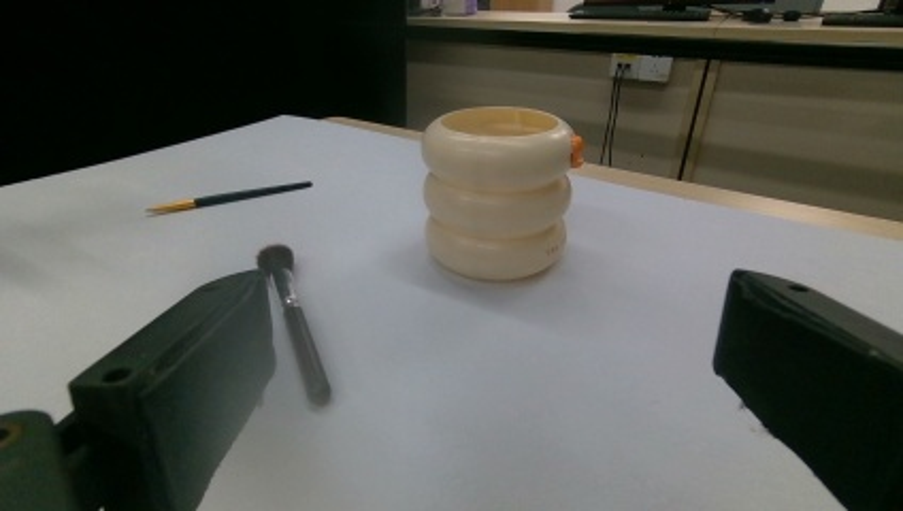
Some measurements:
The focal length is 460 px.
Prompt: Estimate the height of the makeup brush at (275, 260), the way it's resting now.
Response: I'd say 1.7 cm.

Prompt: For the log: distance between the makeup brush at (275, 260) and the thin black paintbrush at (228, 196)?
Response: 16.5 cm or so.

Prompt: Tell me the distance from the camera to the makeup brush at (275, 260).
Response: It's 31.4 cm away.

